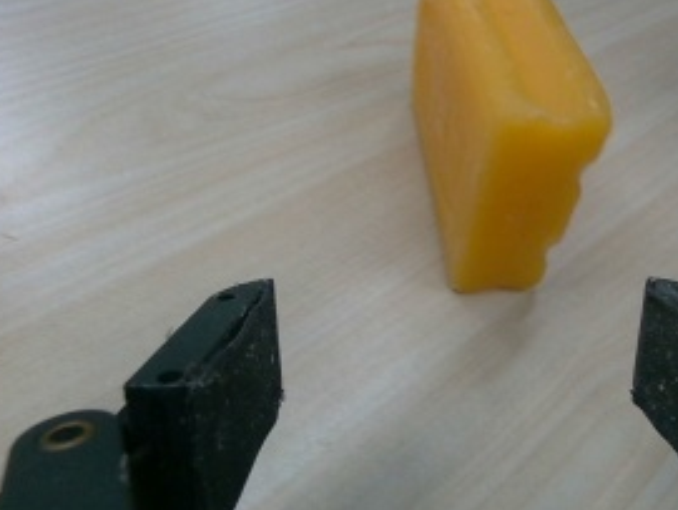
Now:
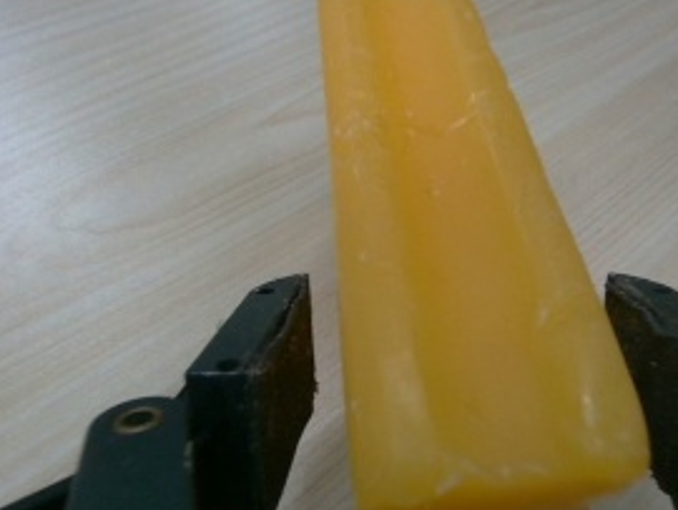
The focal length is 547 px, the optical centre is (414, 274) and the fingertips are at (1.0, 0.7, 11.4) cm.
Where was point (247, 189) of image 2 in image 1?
[337, 86]
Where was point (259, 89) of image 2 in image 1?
[340, 23]
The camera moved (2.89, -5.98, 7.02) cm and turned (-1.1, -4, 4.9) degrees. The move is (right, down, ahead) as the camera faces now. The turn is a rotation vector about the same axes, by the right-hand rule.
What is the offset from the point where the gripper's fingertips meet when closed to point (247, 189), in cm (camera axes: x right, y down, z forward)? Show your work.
Same point in image 1: (337, 86)
Lens distortion: small
Corrected for the turn = (337, 86) rotated by (1.1, 4, -4.9) degrees = (359, 81)
Shift in x = 359 - 247 = 112 px
Pixels from centre = 359 - 414 = -55 px
Depth = (focal length * move right - pixels from centre * move ahead) / shift = (547 * 2.89 - (-55) * 7.02) / 112 = (1580.83 - (-386.1)) / 112 = 1966.93 / 112 = 17.6 cm
Right of the camera = (x - centre x) * depth / focal length = (247 - 414) * 17.6 / 547 = -5.4 cm
Down from the camera = (y - centre y) * depth / focal length = (189 - 274) * 17.6 / 547 = -2.7 cm
Offset = (right, down, depth) - fingertips = (-5.4, -2.7, 17.6) - (1.0, 0.7, 11.4) = (-6.4, -3.4, 6.2) cm
Would the fingertips close on that exact spot? no
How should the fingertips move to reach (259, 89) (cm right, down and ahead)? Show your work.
Same point in image 1: (340, 23)
Lens distortion: small
Corrected for the turn = (340, 23) rotated by (1.1, 4, -4.9) degrees = (356, 18)
Shift in x = 356 - 259 = 97 px
Pixels from centre = 356 - 414 = -58 px
Depth = (focal length * move right - pixels from centre * move ahead) / shift = (547 * 2.89 - (-58) * 7.02) / 97 = (1580.83 - (-407.16)) / 97 = 1987.99 / 97 = 20.5 cm
Right of the camera = (x - centre x) * depth / focal length = (259 - 414) * 20.5 / 547 = -5.8 cm
Down from the camera = (y - centre y) * depth / focal length = (89 - 274) * 20.5 / 547 = -6.9 cm
Offset = (right, down, depth) - fingertips = (-5.8, -6.9, 20.5) - (1.0, 0.7, 11.4) = (-6.8, -7.6, 9.1) cm
Would the fingertips close on that exact spot? no
